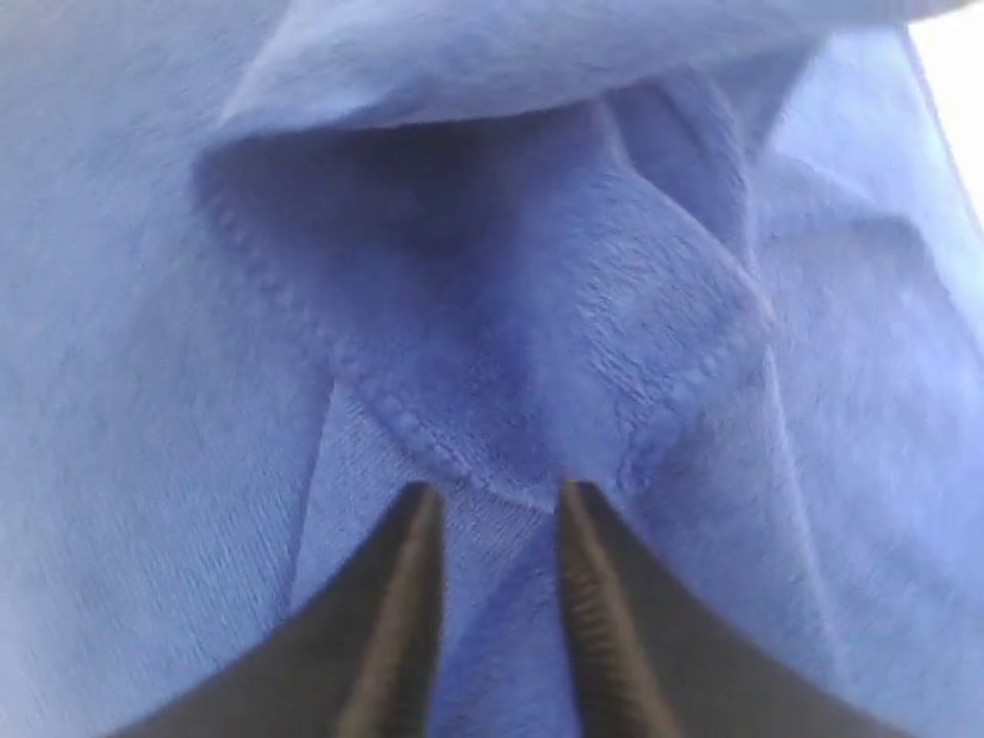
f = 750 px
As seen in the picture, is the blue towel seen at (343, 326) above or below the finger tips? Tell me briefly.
The blue towel seen at (343, 326) appears above the finger tips in the picture.
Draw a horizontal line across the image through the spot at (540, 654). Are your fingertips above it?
Yes.
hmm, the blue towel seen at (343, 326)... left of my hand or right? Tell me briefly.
The blue towel? left.
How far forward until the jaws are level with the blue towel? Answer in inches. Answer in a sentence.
That'd be 1.6 inches.
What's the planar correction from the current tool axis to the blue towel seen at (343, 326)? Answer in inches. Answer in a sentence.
Move the gripper 1.2 inches to the left and 0.8 inches up.
